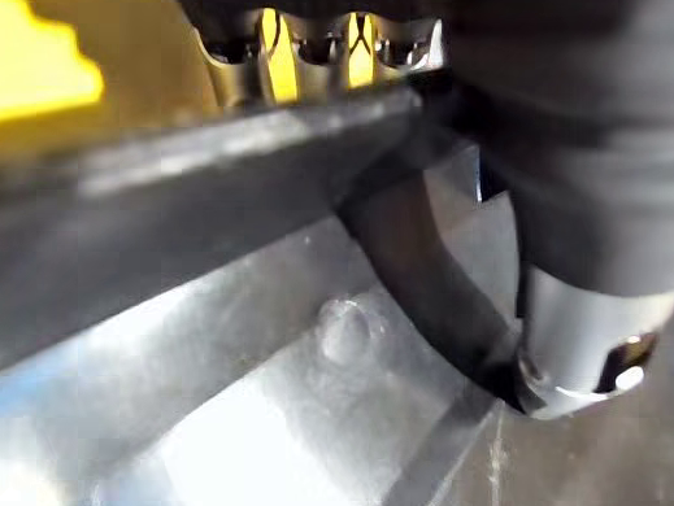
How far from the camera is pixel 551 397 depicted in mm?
84

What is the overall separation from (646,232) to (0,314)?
13.4 cm

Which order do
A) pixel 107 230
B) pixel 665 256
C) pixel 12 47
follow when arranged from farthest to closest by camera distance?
pixel 12 47 > pixel 107 230 > pixel 665 256

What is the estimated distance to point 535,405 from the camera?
9.5cm

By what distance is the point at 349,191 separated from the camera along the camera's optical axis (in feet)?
0.30

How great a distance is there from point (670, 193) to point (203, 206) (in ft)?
0.28

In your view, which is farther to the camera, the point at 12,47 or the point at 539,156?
the point at 12,47

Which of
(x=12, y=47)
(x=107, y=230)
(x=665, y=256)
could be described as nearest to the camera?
(x=665, y=256)

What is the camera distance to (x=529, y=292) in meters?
0.07

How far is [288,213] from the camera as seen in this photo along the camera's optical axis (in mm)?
102

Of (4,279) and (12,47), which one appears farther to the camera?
(12,47)

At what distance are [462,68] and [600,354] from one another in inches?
2.10

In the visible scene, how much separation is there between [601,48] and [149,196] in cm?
7.2

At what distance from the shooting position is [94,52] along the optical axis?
0.18 m

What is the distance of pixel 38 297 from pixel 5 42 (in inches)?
4.99

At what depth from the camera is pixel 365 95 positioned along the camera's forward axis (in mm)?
63

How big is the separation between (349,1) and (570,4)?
0.156 feet

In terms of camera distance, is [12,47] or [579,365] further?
[12,47]

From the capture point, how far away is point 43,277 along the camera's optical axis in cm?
9.8

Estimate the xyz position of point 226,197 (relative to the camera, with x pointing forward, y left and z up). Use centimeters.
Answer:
(8.7, 2.3, 1.2)

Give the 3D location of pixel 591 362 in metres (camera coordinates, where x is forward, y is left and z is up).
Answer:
(0.066, -0.045, -0.020)

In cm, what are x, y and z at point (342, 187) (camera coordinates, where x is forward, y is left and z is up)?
(8.7, -0.1, 1.5)

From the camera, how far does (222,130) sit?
0.202ft
